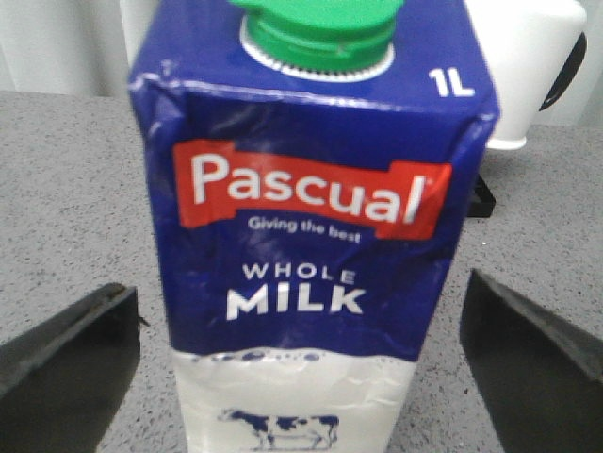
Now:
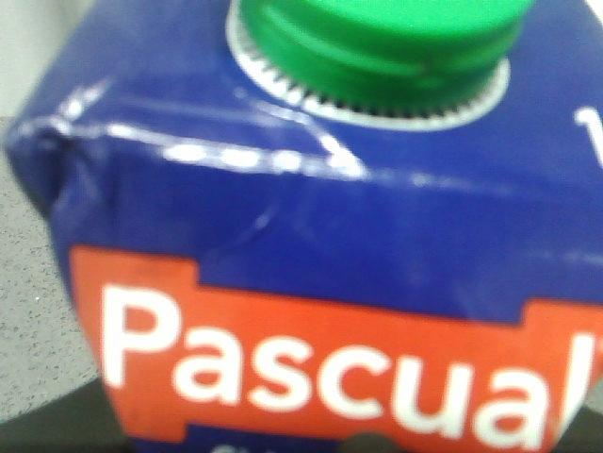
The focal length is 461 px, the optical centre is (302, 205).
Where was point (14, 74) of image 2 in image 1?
[32, 49]
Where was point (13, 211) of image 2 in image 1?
[41, 175]
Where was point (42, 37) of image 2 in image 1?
[57, 14]
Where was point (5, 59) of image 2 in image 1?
[23, 36]
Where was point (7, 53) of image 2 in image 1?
[25, 29]
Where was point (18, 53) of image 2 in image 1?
[35, 29]
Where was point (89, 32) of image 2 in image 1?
[171, 40]
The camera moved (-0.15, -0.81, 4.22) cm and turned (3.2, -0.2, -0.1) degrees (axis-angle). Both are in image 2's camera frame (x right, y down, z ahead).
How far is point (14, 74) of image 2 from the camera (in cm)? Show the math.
In image 1: (32, 49)
Lens distortion: small
With the camera's turn undone = (32, 49) rotated by (-3.2, 0.2, 0.1) degrees = (39, 77)
Disparity in x = 39 - 14 = 25 px
Pixels from centre = 39 - 302 = -263 px
Depth = (focal length * move right - pixels from centre * move ahead) / disparity = (461 * (-0.15) - (-263) * 4.22) / 25 = (-69.15 - (-1109.86)) / 25 = 1040.71 / 25 = 41.6 cm
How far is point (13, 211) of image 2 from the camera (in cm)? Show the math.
In image 1: (41, 175)
Lens distortion: small
With the camera's turn undone = (41, 175) rotated by (-3.2, 0.2, 0.1) degrees = (44, 200)
Disparity in x = 44 - 13 = 31 px
Pixels from centre = 44 - 302 = -258 px
Depth = (focal length * move right - pixels from centre * move ahead) / disparity = (461 * (-0.15) - (-258) * 4.22) / 31 = (-69.15 - (-1088.76)) / 31 = 1019.61 / 31 = 32.9 cm
